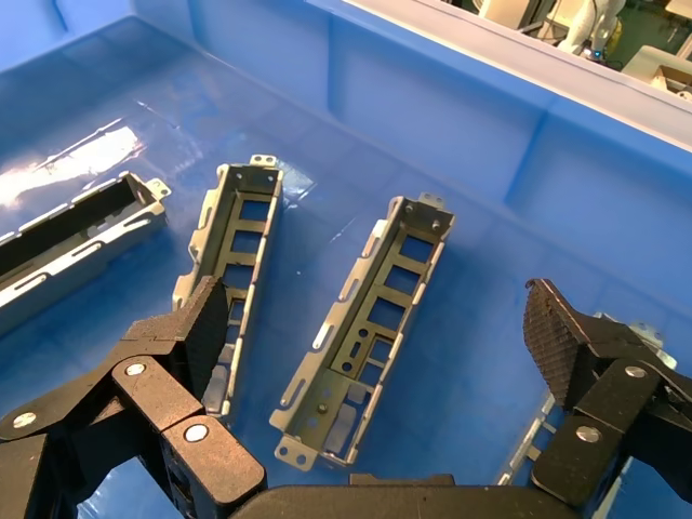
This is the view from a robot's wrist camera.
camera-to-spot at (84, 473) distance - 0.095 metres
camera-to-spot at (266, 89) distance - 0.326 metres
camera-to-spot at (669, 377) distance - 0.100 metres
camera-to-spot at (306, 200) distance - 0.271 metres
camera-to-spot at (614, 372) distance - 0.099 metres
